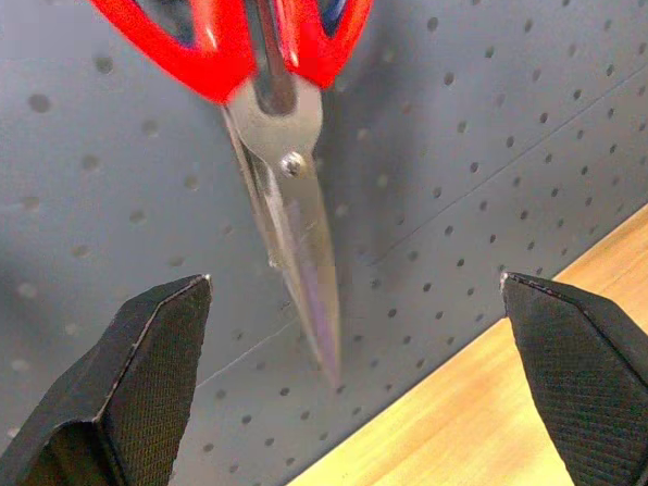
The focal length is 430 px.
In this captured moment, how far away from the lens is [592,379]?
7.2 cm

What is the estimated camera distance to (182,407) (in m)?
0.081

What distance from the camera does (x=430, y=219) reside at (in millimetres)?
231

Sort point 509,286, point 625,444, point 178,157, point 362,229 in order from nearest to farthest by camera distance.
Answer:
point 625,444 < point 509,286 < point 178,157 < point 362,229

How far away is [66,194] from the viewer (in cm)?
14.4

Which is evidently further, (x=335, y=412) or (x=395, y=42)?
(x=335, y=412)

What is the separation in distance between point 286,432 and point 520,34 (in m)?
0.250

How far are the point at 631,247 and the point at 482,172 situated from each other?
0.385ft

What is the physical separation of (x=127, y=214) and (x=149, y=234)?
0.037ft

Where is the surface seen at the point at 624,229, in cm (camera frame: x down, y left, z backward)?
(-0.8, -19.3, -27.4)

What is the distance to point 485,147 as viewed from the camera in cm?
22.7

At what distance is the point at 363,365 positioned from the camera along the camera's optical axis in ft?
0.850

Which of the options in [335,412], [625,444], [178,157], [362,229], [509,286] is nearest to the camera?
[625,444]

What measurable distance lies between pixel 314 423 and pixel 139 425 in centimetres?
21.4

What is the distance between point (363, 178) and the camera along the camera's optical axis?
0.660 feet

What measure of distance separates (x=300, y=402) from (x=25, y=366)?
0.466 feet

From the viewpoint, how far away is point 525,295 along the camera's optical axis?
3.78 inches

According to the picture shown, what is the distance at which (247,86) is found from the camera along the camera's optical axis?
0.104m

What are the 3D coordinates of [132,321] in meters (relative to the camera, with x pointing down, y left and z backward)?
(0.014, 0.033, -0.072)

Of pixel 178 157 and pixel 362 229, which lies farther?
pixel 362 229

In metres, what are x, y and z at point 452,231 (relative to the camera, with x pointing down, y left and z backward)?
(-0.007, -0.073, -0.243)

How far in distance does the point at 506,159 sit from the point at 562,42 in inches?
2.50
